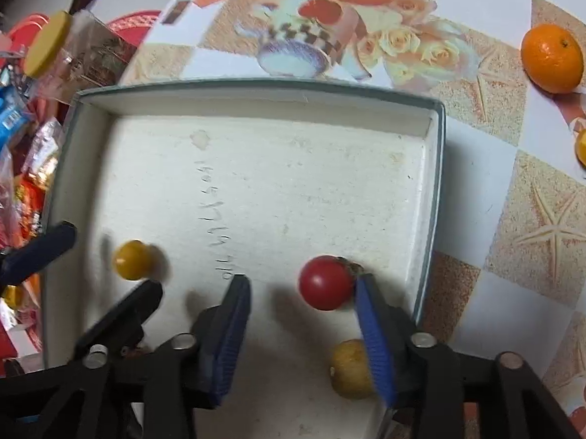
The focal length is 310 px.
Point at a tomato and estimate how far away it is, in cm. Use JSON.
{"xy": [327, 278], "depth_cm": 11.8}
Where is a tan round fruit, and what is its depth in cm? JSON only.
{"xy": [352, 381], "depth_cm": 10.8}
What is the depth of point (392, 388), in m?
0.065
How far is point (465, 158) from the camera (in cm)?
13.2
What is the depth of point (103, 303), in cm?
16.4
